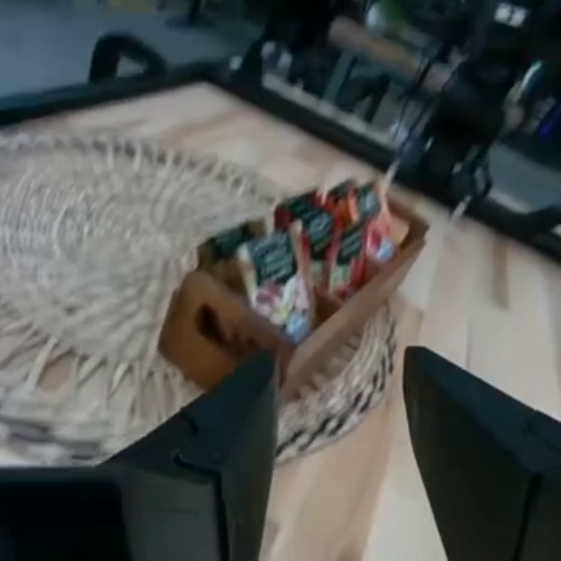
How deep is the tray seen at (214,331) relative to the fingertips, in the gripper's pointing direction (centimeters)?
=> That'd be 15.3 centimeters.
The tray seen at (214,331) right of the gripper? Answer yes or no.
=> no
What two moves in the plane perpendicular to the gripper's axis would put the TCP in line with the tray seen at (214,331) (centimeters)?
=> Go 5.7 centimeters left and 6.2 centimeters down.
